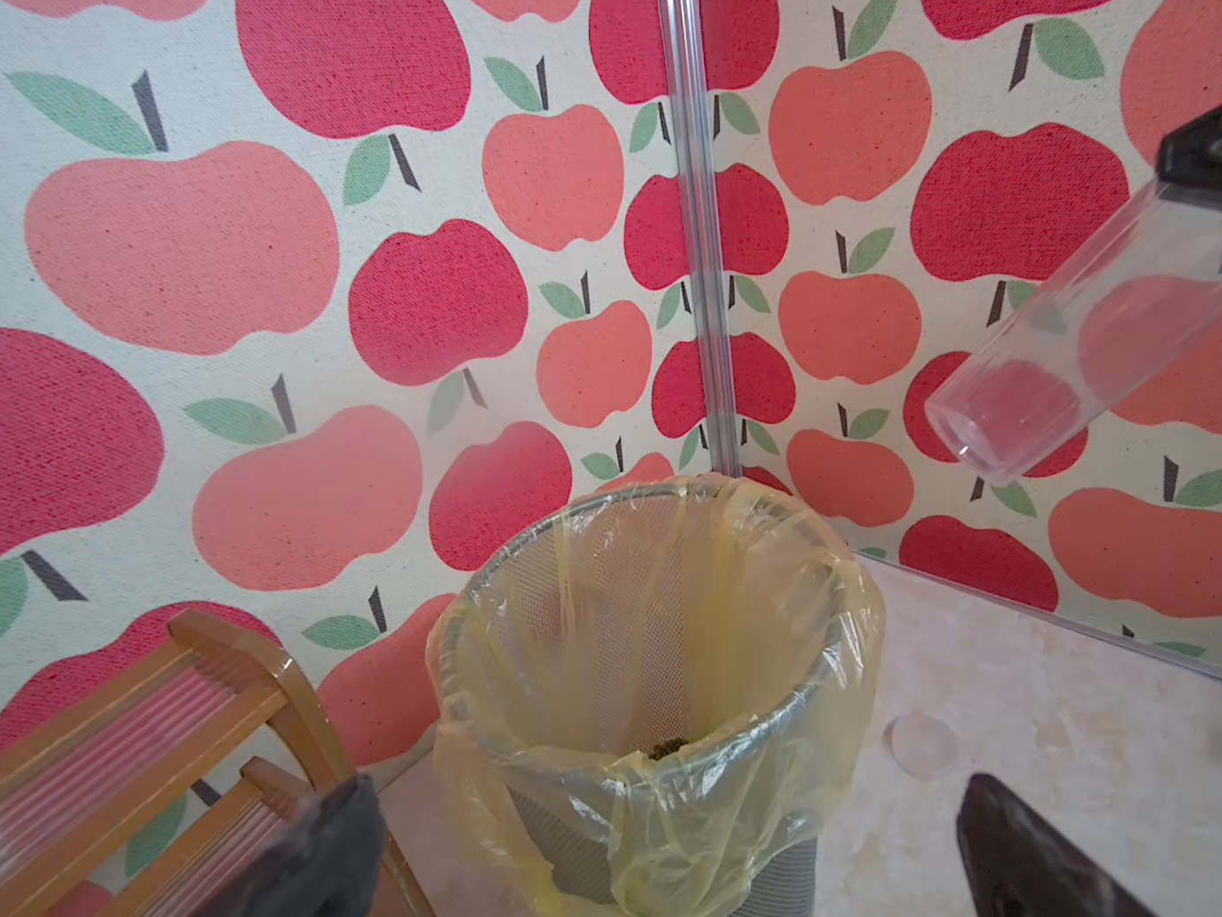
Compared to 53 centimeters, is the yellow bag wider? No.
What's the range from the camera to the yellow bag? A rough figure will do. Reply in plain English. The scene depth at the yellow bag is 48 centimeters.
